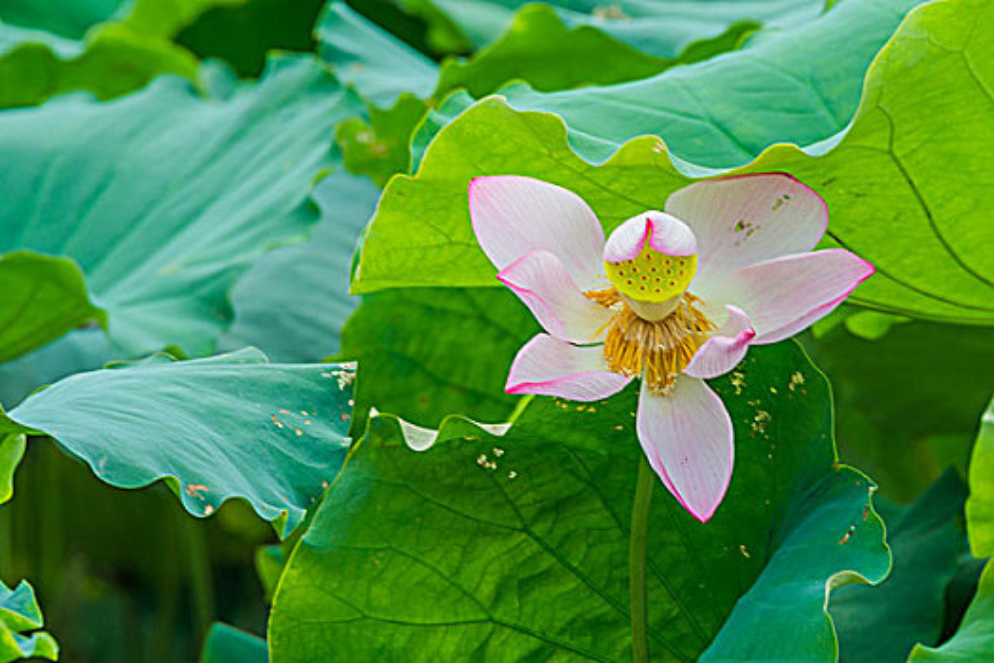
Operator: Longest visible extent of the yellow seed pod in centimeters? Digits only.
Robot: 4.1
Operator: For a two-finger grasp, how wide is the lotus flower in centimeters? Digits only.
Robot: 15.6
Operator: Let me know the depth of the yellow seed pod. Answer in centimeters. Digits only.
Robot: 84.3
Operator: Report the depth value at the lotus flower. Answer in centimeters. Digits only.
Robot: 85.4
